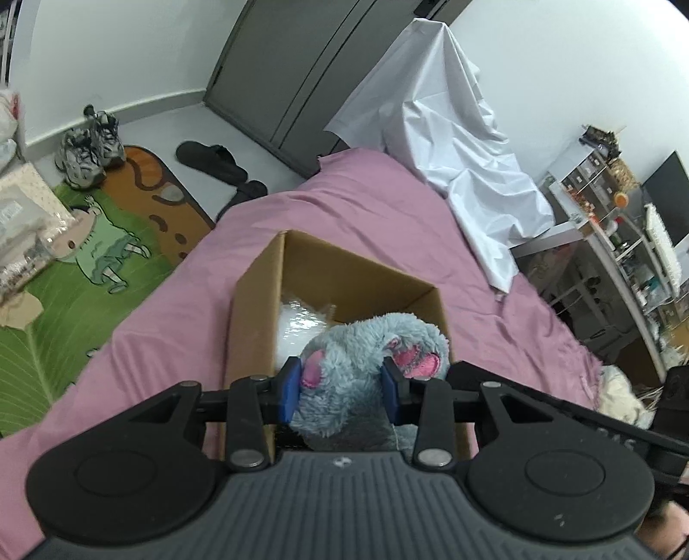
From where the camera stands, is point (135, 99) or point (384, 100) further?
point (135, 99)

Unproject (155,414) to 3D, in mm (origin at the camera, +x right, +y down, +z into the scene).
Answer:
(-54, 37, 77)

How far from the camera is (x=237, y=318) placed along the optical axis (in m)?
0.217

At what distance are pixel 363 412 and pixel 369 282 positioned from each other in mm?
147

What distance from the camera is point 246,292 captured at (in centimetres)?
21.9

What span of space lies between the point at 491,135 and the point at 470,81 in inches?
7.36

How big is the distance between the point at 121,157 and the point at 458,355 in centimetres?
100.7

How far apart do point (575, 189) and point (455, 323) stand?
76.3 cm

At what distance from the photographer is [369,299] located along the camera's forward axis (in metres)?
0.282

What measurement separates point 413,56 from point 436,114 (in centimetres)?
14.7

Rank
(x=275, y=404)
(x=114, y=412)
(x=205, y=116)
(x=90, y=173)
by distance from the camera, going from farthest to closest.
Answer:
1. (x=205, y=116)
2. (x=90, y=173)
3. (x=114, y=412)
4. (x=275, y=404)

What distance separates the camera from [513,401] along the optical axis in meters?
0.083

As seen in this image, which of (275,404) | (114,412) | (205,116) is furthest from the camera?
(205,116)

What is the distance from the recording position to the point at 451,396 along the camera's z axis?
8.7 centimetres

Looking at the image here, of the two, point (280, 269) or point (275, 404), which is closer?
point (275, 404)

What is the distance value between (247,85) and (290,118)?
0.262 metres

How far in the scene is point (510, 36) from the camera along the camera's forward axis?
2.255 ft

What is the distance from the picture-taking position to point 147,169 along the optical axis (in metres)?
0.832

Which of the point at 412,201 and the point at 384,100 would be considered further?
the point at 384,100

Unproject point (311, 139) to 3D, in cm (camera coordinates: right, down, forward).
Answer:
(-11.8, -58.6, 117.1)

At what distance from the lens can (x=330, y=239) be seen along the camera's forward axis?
0.374 m

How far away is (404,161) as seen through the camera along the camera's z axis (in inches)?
25.11

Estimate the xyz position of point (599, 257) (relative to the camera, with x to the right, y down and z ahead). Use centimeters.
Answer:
(63.7, -7.6, 60.2)
